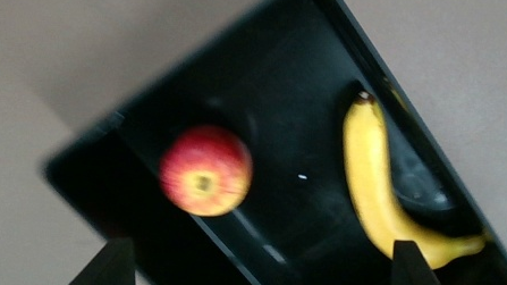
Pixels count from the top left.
**Would the gripper's fingertips need to travel more than 300 mm in a straight line to reach the apple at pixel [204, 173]?
A: No
B: Yes**
A

**Judging by the photo, is the banana more to the left or more to the right than the apple?
A: right
B: left**
A

**Say whether the apple appears up or down from the banana in the image.
A: down
B: up**
B

**Will the fingertips go beyond the banana if the gripper is pushed forward 130 mm?
A: No
B: Yes**
A

